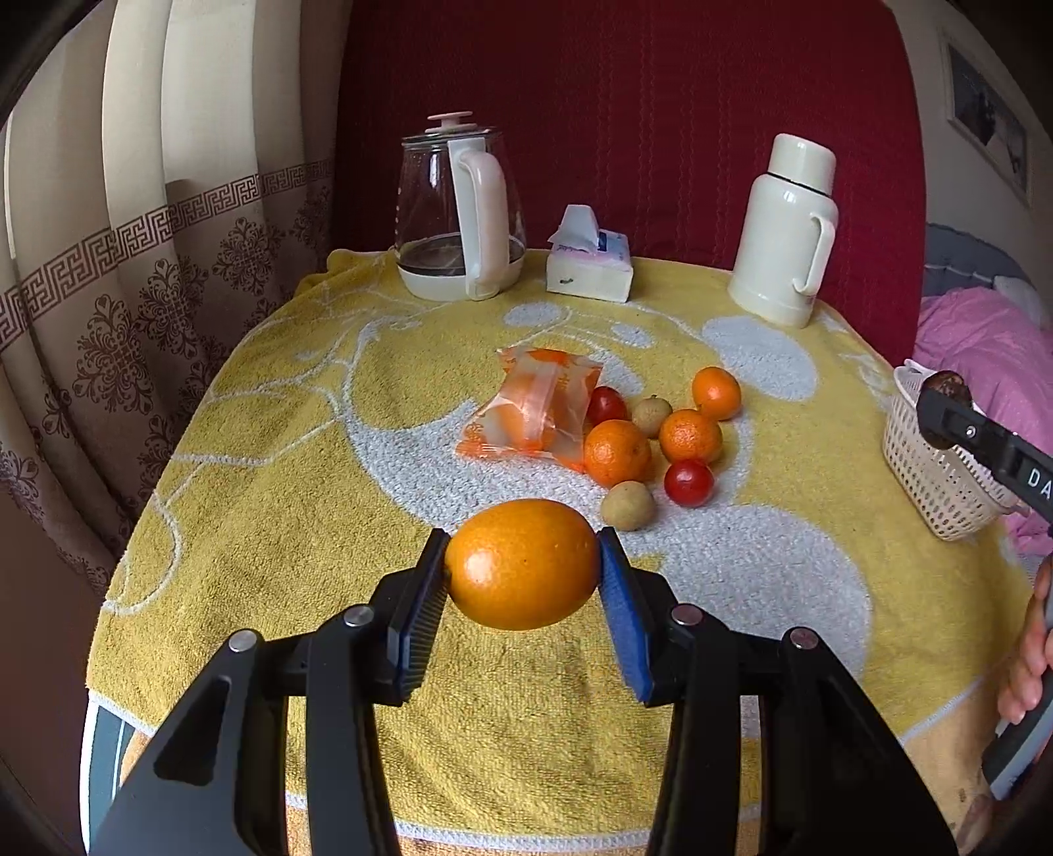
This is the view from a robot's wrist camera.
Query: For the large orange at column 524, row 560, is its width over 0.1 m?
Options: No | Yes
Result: No
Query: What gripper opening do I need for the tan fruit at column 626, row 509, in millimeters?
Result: 29 mm.
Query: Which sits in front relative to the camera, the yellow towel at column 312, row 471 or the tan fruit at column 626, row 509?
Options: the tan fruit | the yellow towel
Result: the tan fruit
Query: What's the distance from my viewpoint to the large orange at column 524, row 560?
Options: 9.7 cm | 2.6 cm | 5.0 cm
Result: 9.7 cm
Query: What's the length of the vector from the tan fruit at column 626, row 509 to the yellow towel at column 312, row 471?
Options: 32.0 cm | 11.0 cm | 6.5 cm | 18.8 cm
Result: 18.8 cm
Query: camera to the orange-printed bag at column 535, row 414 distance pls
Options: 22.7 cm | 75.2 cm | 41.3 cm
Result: 22.7 cm
